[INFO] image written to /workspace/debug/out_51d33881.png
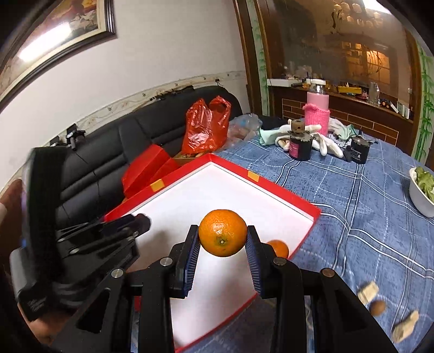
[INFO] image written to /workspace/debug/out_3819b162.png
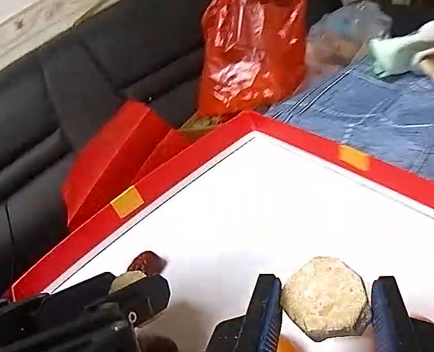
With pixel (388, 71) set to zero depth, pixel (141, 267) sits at -11.2 cm.
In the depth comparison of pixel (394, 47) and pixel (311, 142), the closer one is pixel (311, 142).
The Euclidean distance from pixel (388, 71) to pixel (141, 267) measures 30.5 cm.
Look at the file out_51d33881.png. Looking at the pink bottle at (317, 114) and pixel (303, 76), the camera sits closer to the pink bottle at (317, 114).
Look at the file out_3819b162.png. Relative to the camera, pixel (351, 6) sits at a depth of 108.8 cm.
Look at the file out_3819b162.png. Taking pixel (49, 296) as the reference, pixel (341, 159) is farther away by 9.7 cm.
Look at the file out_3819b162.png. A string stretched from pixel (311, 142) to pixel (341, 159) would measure 3.3 cm.
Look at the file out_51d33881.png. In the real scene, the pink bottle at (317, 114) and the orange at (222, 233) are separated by 45.0 cm, point to point.
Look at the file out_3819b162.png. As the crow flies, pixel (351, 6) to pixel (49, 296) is 115.9 cm.
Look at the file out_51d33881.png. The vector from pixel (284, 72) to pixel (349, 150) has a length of 131.6 cm.
